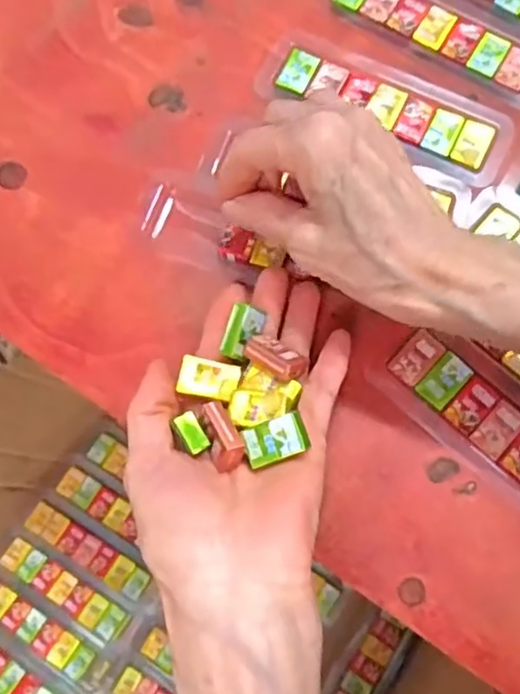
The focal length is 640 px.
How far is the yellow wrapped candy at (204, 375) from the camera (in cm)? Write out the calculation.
Edges: (179, 373), (238, 386)
Real span ≈ 2.6 cm
Apparent span = sqrt((238 - 179)^2 + (386 - 373)^2) = 60 px
Distance = focal length * real span / apparent span = 640 * 2.6 / 60 = 27.7 cm
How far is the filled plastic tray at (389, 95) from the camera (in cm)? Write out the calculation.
Edges: (268, 56), (502, 161)
Real span ≈ 13.8 cm
Apparent span = sqrt((502 - 268)^2 + (161 - 56)^2) = 256 px
Distance = focal length * real span / apparent span = 640 * 13.8 / 256 = 34.5 cm
